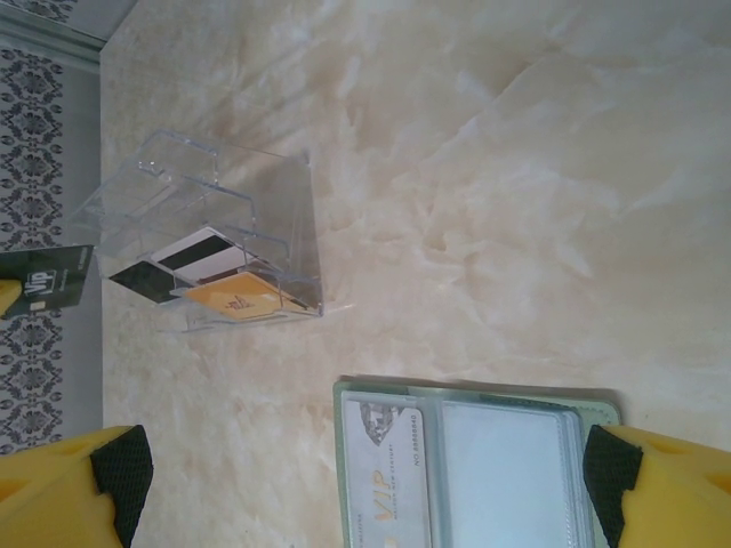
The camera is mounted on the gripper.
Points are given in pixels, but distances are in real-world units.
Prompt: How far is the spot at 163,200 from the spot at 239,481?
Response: roughly 28.8 centimeters

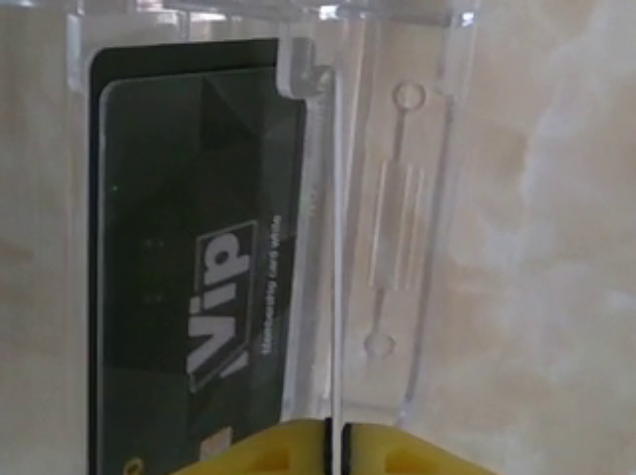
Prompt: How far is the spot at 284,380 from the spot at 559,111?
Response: roughly 8.3 centimeters

